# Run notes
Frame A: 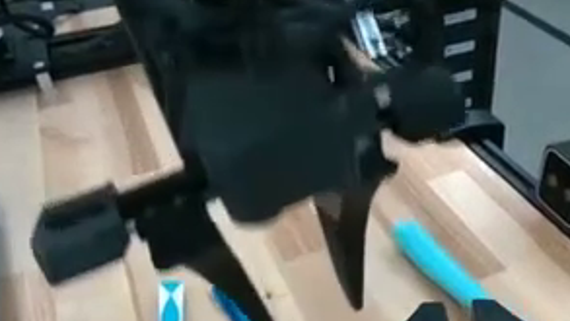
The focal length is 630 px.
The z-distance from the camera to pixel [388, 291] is 38.6 cm.
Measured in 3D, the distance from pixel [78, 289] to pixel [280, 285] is 13.0 cm.
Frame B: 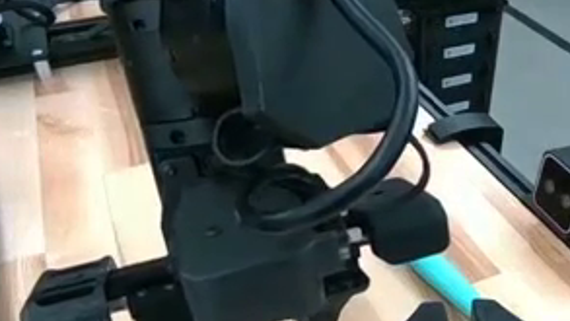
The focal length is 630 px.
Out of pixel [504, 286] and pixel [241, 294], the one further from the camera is pixel [504, 286].
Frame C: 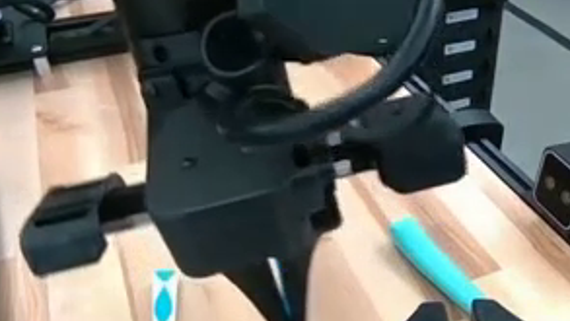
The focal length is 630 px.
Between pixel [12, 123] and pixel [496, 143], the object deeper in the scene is pixel [12, 123].
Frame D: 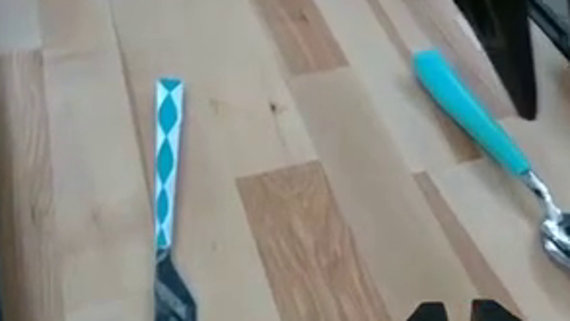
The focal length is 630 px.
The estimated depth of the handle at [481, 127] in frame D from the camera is 34.7 cm.
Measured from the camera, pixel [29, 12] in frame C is 72.7 cm away.
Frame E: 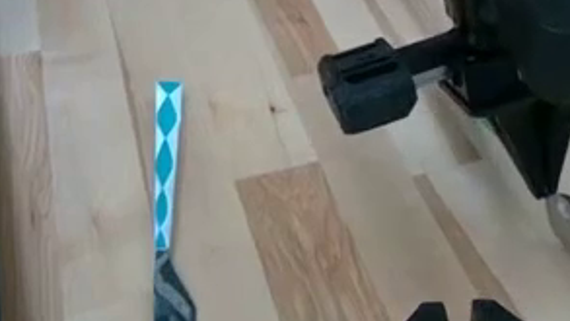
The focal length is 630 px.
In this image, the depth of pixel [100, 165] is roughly 35.9 cm.
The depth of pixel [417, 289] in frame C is 38.1 cm.
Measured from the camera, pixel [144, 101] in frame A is 64.3 cm away.
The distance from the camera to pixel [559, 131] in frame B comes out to 221.0 cm.
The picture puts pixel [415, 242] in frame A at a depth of 40.2 cm.
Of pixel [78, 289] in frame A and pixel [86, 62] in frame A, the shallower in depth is pixel [78, 289] in frame A.
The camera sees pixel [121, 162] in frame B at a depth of 54.1 cm.
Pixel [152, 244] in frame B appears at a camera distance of 44.9 cm.
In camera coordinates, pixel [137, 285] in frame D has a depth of 30.1 cm.
